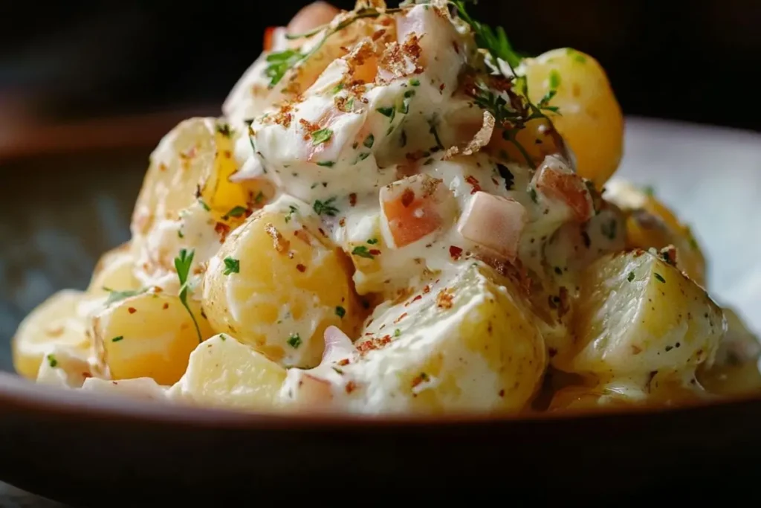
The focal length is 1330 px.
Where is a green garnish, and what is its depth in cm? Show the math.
Position in the image: (183, 283)
Edge pixels: (181, 250), (198, 343)
Size in the image = sqrt((198 - 181)^2 + (343 - 250)^2) = 95 px
Physical size: about 1.8 cm
Depth = focal length * physical size / size in the image = 1330 * 1.8 / 95 = 25.2 cm
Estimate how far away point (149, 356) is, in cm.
24.8
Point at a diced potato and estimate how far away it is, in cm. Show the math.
Position in the image: (448, 350)
Edge pixels: (334, 376), (538, 330)
Size in the image = sqrt((538 - 334)^2 + (376 - 330)^2) = 209 px
Physical size: about 3.5 cm
Depth = focal length * physical size / size in the image = 1330 * 3.5 / 209 = 22.3 cm
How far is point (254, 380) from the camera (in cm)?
22.3
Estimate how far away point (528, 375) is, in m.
0.224
